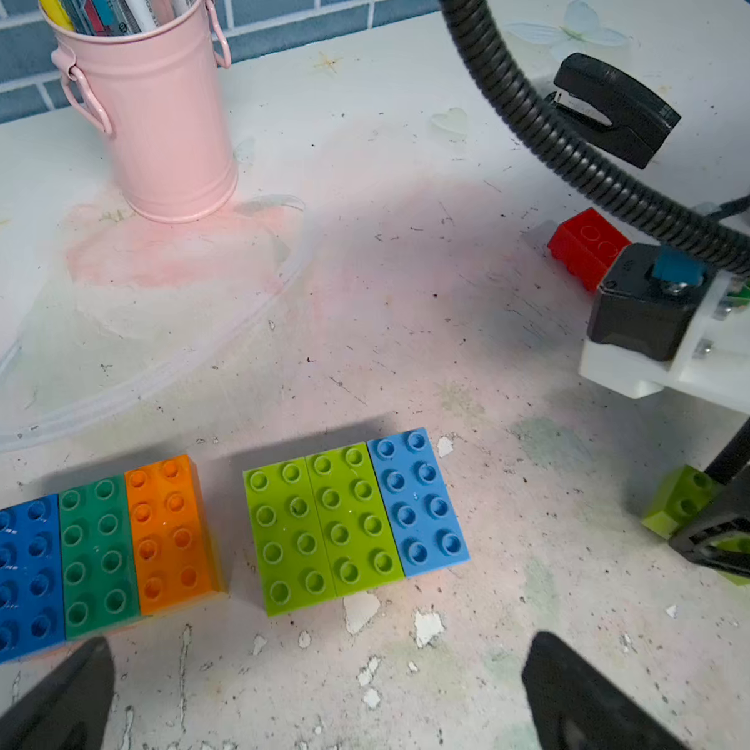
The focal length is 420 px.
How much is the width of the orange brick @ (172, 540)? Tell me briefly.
That'd be about 1.3 inches.
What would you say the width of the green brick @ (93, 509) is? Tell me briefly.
1.3 inches wide.
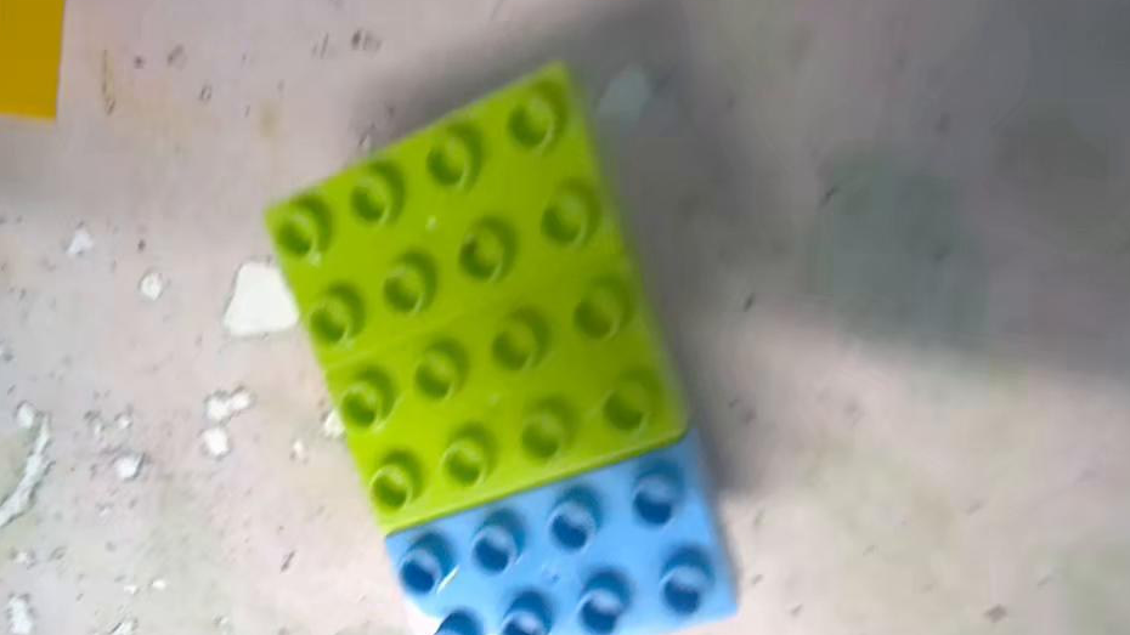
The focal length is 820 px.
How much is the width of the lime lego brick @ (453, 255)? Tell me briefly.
That'd be about 2.4 inches.
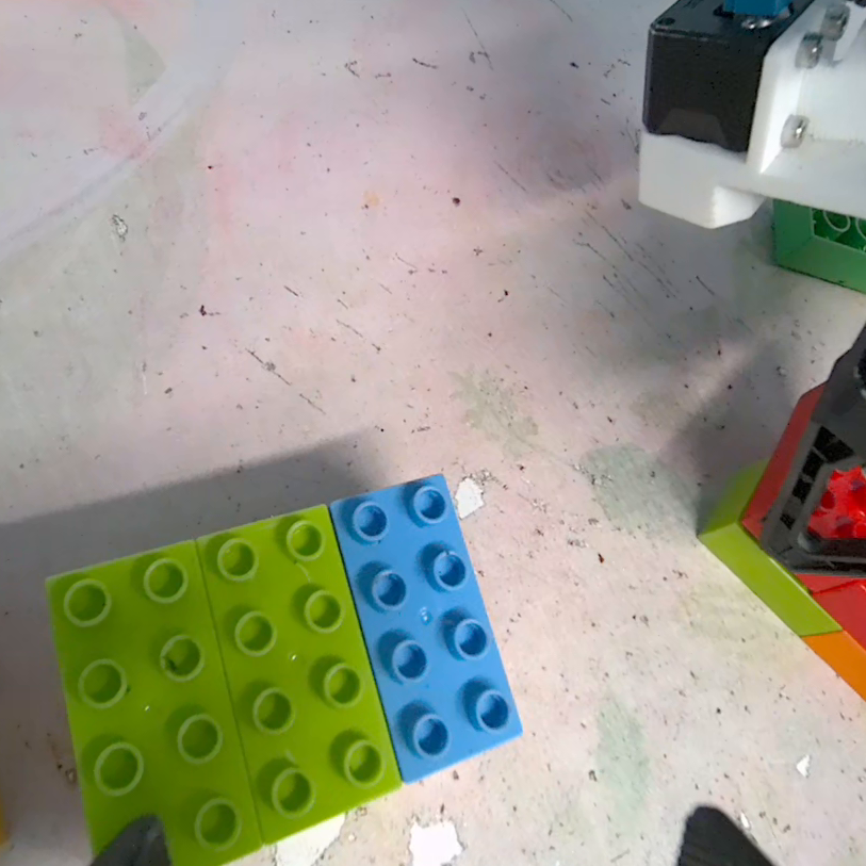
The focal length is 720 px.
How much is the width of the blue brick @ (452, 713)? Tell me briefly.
That'd be about 1.2 inches.
